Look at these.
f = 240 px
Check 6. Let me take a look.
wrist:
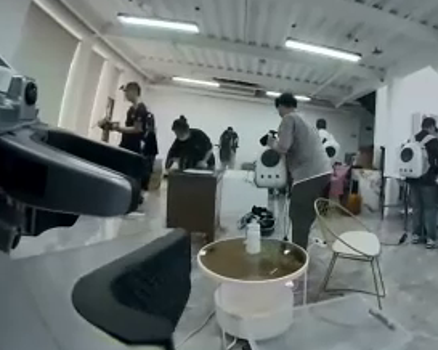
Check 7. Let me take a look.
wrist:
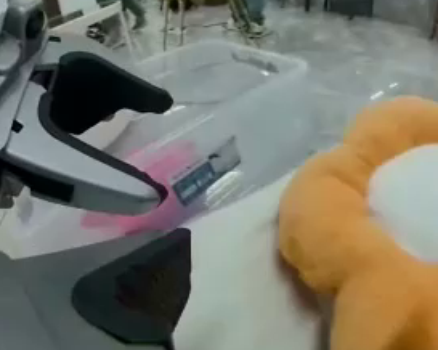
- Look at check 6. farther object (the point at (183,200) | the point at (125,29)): The point at (125,29)
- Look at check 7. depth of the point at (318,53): 1.3 m
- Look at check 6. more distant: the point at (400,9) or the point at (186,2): The point at (186,2)
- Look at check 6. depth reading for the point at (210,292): 1.9 m
